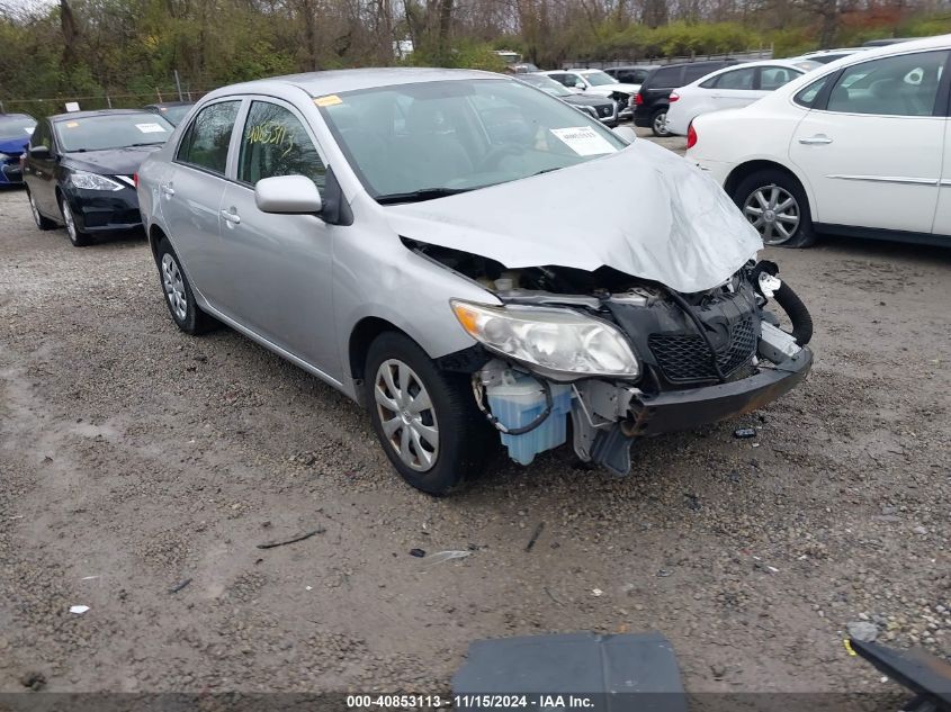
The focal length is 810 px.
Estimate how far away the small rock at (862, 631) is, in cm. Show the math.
Edges: (847, 631), (878, 631)
True span ≈ 10.5 cm
Apparent span = 878 - 847 = 31 px
Depth = focal length · true span / apparent span = 810 · 10.5 / 31 = 274.4 cm
